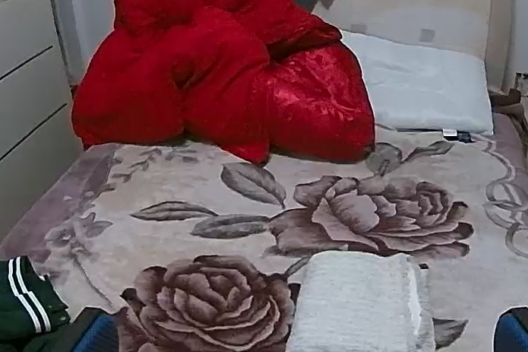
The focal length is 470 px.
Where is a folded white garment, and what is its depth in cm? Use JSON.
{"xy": [360, 314], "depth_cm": 80.1}
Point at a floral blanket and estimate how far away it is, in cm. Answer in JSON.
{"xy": [224, 207], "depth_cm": 119.5}
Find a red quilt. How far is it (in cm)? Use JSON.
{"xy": [216, 67], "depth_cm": 132.5}
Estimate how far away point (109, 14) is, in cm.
198.6
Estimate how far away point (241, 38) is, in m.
1.322
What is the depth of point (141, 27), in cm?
145.1
